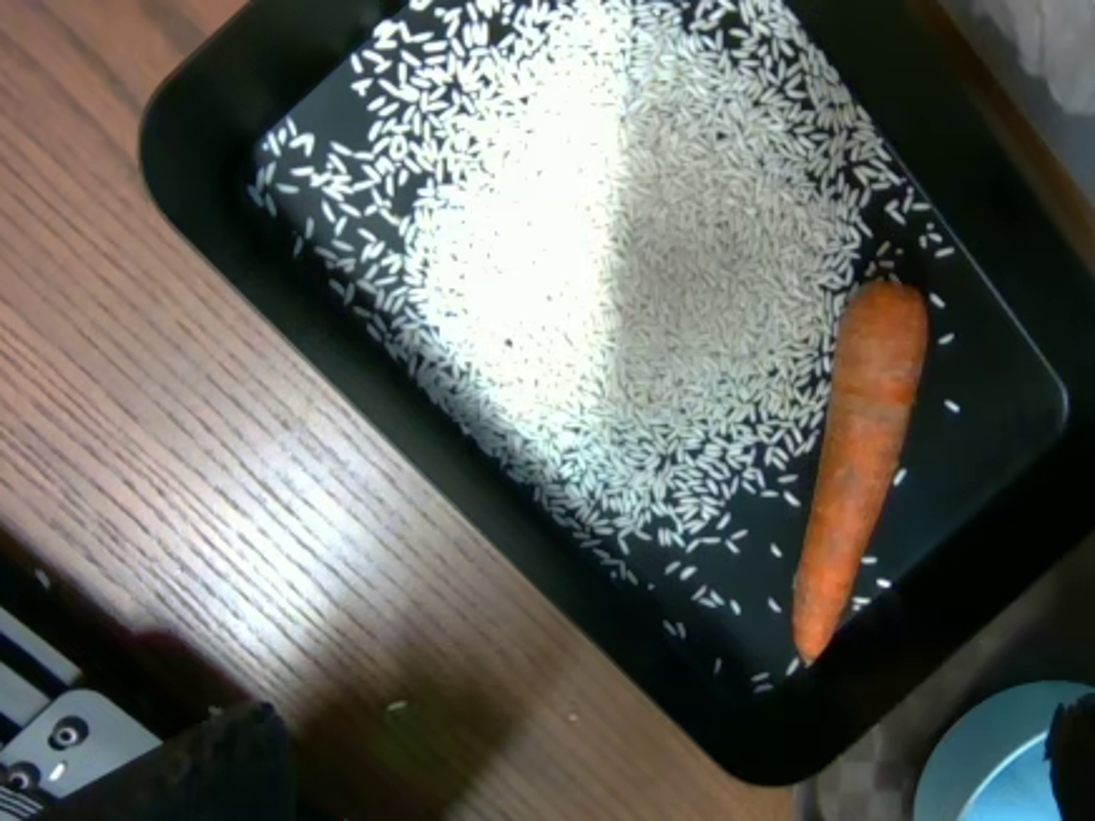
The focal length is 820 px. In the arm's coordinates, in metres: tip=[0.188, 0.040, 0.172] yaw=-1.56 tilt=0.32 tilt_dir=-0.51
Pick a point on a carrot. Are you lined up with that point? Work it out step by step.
Carrot: pixel (880, 352)
Going straight down, the gripper lands at: (574, 459)
Gap right in the picture ≈ 0.093 m
Gap up in the picture ≈ 0.037 m
Picture right, in the arm's axes = (cos(yaw), sin(yaw)) = (cos(-1.56), sin(-1.56)) = (0.011, -1.000)
Picture up, in the arm's axes = (-sin(yaw), cos(yaw)) = (1.000, 0.011)
Move = gap right × picture right + gap up × picture up = 0.093 × (0.011, -1.000) + 0.037 × (1.000, 0.011) = (0.038, -0.093) m
Target = tip + move = (0.188, 0.040) + (0.038, -0.093) = (0.226, -0.053) m
Length of the move = √(0.038² + (-0.093)²) = 0.100 m
Lined up (within 0.02 m)? 0.100 ≥ 0.02, so no
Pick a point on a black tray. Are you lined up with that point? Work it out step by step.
Black tray: pixel (1025, 478)
Going straight down, the gripper lands at: (574, 459)
Gap right in the picture ≈ 0.163 m
Gap up in the picture ≈ -0.010 m
Picture right, in the arm's axes = (cos(yaw), sin(yaw)) = (cos(-1.56), sin(-1.56)) = (0.011, -1.000)
Picture up, in the arm's axes = (-sin(yaw), cos(yaw)) = (1.000, 0.011)
Move = gap right × picture right + gap up × picture up = 0.163 × (0.011, -1.000) + (-0.010) × (1.000, 0.011) = (-0.008, -0.163) m
Target = tip + move = (0.188, 0.040) + (-0.008, -0.163) = (0.180, -0.123) m
Length of the move = √((-0.008)² + (-0.163)²) = 0.163 m
Lined up (within 0.02 m)? 0.163 ≥ 0.02, so no
